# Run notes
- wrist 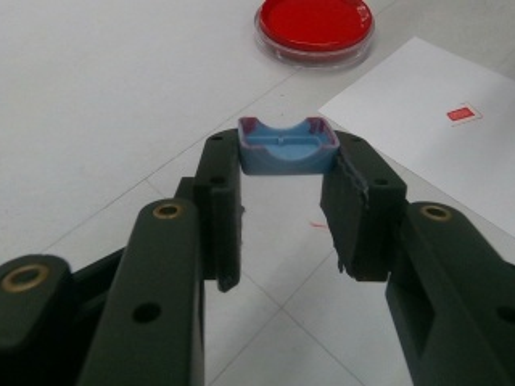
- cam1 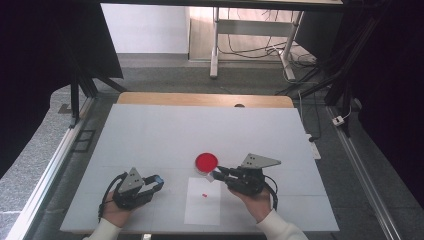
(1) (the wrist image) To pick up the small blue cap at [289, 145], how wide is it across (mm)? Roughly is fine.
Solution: Roughly 11mm
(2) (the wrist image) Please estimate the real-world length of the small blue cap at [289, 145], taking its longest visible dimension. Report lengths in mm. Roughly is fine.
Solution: Roughly 23mm
